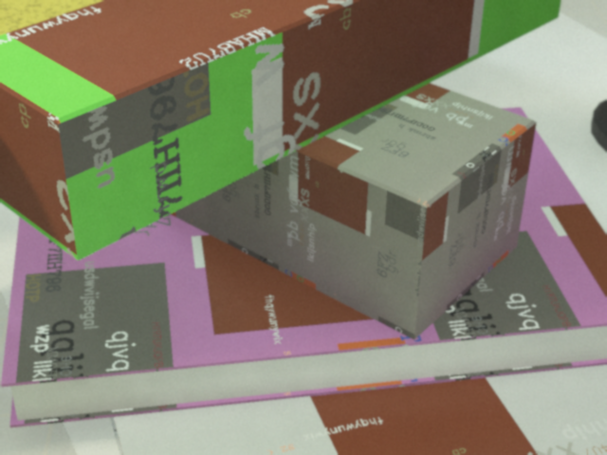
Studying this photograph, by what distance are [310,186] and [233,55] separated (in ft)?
0.17

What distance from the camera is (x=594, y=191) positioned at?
0.39 metres

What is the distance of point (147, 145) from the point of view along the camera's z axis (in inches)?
9.32

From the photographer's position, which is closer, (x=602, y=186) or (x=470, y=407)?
(x=470, y=407)

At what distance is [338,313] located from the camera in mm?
293

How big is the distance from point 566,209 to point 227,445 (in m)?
0.14

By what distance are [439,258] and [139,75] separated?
0.310ft

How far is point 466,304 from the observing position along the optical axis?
29.7cm

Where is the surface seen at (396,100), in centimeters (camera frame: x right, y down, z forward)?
(2.7, -3.7, 30.1)

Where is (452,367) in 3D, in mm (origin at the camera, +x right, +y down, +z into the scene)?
(42, 39, 293)

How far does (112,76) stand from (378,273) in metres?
0.09

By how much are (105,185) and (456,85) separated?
26.1 centimetres

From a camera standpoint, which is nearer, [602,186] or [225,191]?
[225,191]

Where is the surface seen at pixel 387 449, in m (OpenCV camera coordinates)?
(0.022, 0.058, 0.273)

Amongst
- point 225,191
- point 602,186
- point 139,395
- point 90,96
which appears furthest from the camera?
point 602,186

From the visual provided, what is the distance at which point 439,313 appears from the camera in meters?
0.29

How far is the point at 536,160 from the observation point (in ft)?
1.18

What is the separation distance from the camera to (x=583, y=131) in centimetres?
43.1

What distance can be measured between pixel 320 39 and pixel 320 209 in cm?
4.7

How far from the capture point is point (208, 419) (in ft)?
0.92

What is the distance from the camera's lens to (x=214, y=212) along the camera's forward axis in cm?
31.5

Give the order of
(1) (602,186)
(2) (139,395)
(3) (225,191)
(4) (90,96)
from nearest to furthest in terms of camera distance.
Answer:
(4) (90,96)
(2) (139,395)
(3) (225,191)
(1) (602,186)

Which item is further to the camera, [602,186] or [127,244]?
[602,186]
